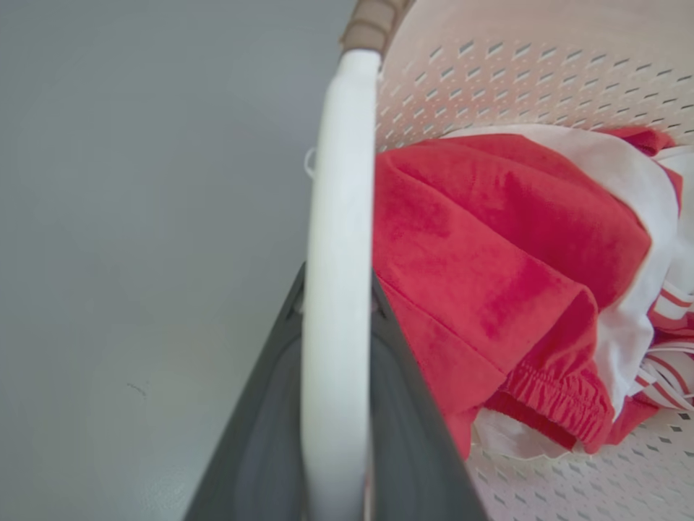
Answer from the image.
Need to know the nearer one: the spot at column 640, row 486 or the spot at column 40, row 248. -> the spot at column 640, row 486
For this image, is the spot at column 100, row 393 less than 40 centimeters away from the camera? -> yep
What distance separates the spot at column 90, row 286 from the camera in cm? -> about 20.6 centimeters
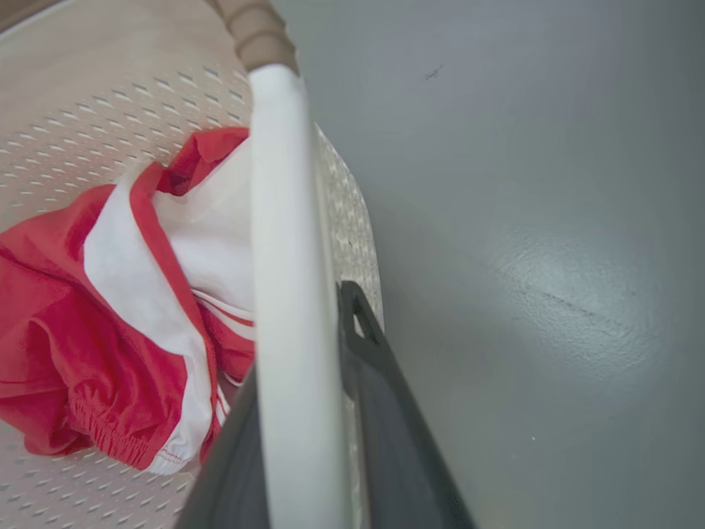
Need to know the nearer one: the spot at column 514, row 318 or the spot at column 164, row 322. -> the spot at column 164, row 322
For this image, is the spot at column 170, row 439 less than 30 centimeters away from the camera? -> yep
What distance separates the spot at column 515, row 186 from the camera in cm? -> about 19.5 centimeters
